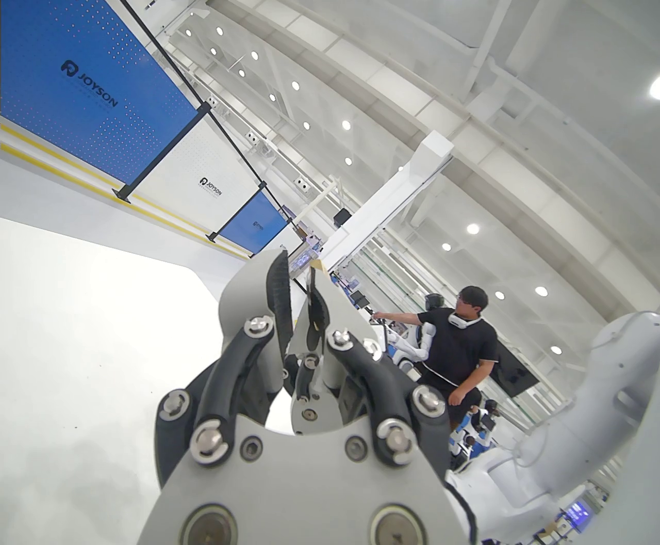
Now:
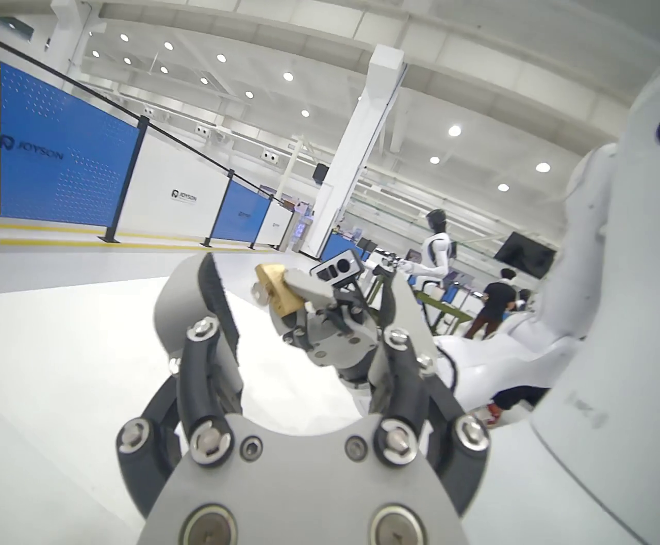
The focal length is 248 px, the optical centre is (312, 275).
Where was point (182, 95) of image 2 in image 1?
[248, 101]
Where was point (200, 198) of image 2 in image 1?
[224, 194]
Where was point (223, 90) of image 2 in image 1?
[285, 112]
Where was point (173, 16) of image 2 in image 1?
[269, 32]
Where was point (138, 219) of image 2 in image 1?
[158, 190]
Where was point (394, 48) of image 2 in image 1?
[446, 139]
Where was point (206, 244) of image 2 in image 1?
[211, 238]
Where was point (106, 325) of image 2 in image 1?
[76, 293]
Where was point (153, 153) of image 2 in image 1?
[201, 138]
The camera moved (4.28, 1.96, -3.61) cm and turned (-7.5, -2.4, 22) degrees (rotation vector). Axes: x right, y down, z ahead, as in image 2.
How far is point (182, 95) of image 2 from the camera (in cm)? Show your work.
Match in image 1: (248, 101)
Lens distortion: too large to triangulate
Depth by eye ~ 711.1 cm
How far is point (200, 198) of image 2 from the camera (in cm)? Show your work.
Match in image 1: (224, 194)
Lens distortion: small
With the camera's turn undone = (224, 194) rotated by (7.5, 2.4, -22) degrees = (201, 198)
Disparity in x = 201 - 200 = 1 px, too small to triangulate
Depth by eye ~ 315.5 cm
